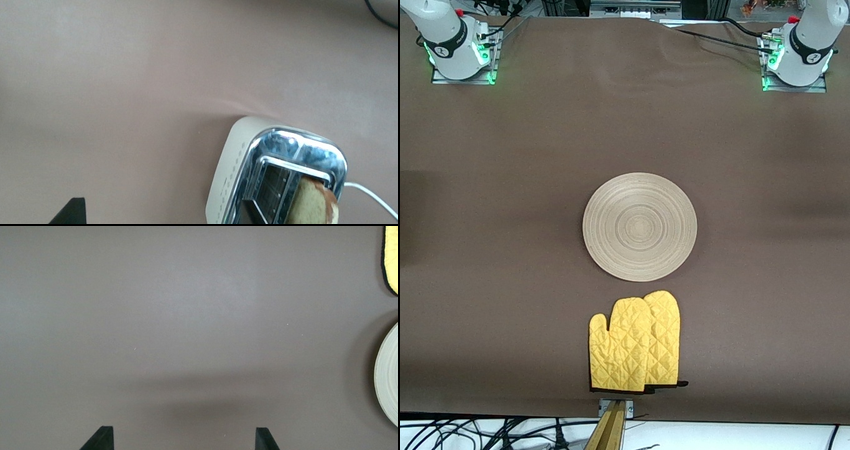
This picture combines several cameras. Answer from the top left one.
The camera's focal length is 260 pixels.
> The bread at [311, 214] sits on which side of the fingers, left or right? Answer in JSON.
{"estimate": "right"}
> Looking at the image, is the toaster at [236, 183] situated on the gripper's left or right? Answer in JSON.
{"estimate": "right"}
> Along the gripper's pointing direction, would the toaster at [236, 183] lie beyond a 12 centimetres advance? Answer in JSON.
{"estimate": true}
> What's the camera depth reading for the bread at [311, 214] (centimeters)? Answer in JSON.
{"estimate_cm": 35.6}
